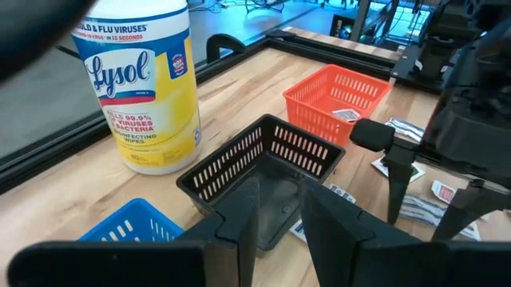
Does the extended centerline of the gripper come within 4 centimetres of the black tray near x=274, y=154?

no

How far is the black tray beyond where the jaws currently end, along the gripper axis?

I'd say 24.0 centimetres.

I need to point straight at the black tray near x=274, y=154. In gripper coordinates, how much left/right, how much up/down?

Shift 1.3 centimetres to the right and 7.9 centimetres down.

